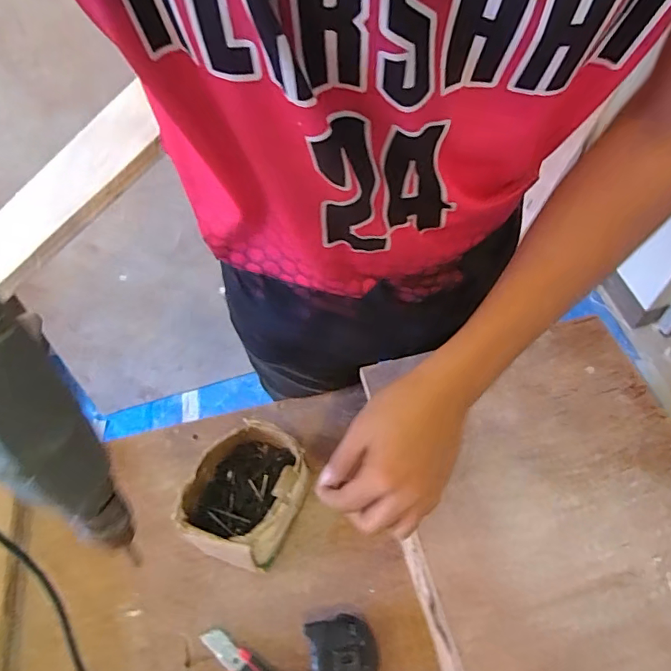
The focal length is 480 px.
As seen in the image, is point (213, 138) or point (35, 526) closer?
point (213, 138)

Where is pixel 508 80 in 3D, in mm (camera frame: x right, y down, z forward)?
(90, -132, 248)

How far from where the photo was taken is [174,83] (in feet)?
0.84

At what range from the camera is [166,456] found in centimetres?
60.4

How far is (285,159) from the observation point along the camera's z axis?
0.937 feet

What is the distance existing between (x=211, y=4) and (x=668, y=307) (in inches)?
60.49

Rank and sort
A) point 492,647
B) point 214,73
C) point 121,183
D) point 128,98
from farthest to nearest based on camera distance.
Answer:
point 128,98 > point 121,183 > point 492,647 > point 214,73

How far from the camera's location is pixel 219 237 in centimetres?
38.3

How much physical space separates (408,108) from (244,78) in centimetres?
8.3

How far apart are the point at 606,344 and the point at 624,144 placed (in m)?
0.27

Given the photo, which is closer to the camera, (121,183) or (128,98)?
(121,183)

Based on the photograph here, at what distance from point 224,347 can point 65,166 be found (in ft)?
2.99

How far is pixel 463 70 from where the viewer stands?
247mm

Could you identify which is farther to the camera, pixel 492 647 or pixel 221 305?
pixel 221 305

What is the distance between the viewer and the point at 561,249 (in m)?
0.35

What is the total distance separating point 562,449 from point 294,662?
0.34 metres

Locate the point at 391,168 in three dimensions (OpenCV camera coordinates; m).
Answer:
(0.036, -0.107, 0.306)

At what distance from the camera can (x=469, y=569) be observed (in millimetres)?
414

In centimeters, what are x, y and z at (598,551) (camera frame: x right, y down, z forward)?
(23.5, 19.3, 41.4)

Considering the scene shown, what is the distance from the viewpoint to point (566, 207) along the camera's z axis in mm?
355

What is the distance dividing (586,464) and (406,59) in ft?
1.36

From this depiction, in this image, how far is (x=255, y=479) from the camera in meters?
0.54

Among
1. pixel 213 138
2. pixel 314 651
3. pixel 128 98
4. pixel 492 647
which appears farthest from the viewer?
pixel 128 98
